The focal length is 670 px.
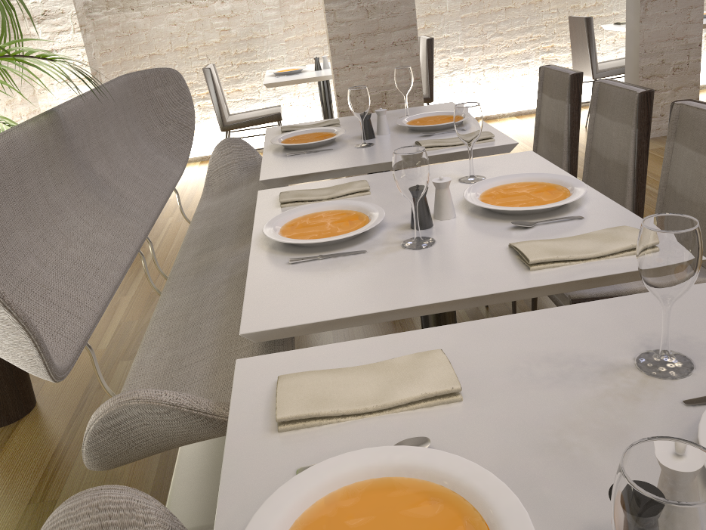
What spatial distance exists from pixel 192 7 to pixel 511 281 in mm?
5293

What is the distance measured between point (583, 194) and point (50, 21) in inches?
157

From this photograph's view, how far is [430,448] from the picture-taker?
33.6 inches

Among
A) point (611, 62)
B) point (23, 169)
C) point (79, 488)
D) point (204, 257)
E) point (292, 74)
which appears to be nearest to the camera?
point (23, 169)

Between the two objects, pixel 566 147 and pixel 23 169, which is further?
pixel 566 147

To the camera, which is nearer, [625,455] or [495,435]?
[625,455]

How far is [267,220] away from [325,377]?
91 centimetres

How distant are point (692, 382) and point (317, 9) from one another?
18.3 feet

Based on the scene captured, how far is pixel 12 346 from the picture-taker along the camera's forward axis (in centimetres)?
128

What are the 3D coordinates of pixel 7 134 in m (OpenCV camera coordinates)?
(-0.93, -0.35, 1.80)

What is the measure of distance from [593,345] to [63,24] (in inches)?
172

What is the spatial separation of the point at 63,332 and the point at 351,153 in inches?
50.1

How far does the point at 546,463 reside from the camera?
85 centimetres

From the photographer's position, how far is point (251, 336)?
50.9 inches

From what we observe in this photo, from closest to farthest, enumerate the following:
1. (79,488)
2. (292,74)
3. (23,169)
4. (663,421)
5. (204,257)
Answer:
(663,421) → (23,169) → (79,488) → (204,257) → (292,74)

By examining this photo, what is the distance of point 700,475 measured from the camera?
528 mm

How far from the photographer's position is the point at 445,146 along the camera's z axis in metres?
2.44

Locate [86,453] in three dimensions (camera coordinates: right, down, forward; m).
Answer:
(-0.52, 0.37, 1.34)

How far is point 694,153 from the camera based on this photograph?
194 cm

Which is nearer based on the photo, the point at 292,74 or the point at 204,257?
the point at 204,257

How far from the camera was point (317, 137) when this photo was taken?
2804 mm

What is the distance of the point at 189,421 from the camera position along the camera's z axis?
4.36ft

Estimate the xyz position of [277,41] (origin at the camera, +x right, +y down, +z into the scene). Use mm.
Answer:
(-682, -2018, 5963)
